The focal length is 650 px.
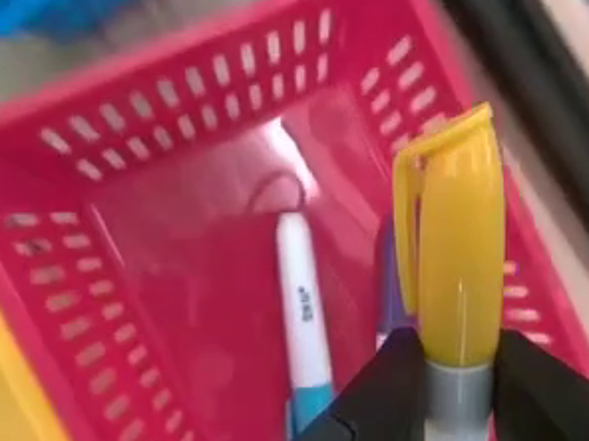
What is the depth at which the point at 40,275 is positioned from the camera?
0.16 m

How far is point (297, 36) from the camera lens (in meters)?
0.17

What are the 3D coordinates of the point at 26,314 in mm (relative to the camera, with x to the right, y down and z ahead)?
(-55, 20, 143)

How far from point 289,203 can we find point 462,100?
6.8 cm

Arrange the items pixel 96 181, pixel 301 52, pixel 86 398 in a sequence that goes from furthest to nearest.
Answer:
pixel 96 181, pixel 301 52, pixel 86 398

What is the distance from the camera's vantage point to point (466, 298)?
0.09m

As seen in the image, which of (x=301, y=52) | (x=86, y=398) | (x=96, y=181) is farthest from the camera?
(x=96, y=181)

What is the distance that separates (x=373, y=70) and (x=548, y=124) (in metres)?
0.06

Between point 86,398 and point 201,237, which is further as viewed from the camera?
point 201,237

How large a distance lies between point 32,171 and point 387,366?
0.378ft

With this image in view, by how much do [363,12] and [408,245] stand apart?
8.9cm

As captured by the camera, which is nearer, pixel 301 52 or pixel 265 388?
pixel 301 52

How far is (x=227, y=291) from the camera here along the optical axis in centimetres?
19.7

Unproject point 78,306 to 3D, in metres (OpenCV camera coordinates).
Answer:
(-0.052, 0.021, 0.167)

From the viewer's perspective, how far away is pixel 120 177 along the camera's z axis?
0.20 meters

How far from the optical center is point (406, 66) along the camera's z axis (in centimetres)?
16.5

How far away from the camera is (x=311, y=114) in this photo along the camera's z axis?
200 millimetres

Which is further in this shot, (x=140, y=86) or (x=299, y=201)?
(x=299, y=201)

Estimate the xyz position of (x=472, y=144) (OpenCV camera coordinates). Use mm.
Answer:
(25, -11, 88)

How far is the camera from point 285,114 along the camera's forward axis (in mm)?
200

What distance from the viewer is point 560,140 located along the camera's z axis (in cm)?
19.0

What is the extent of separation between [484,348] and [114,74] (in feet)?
0.32

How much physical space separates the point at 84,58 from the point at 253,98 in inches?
2.12
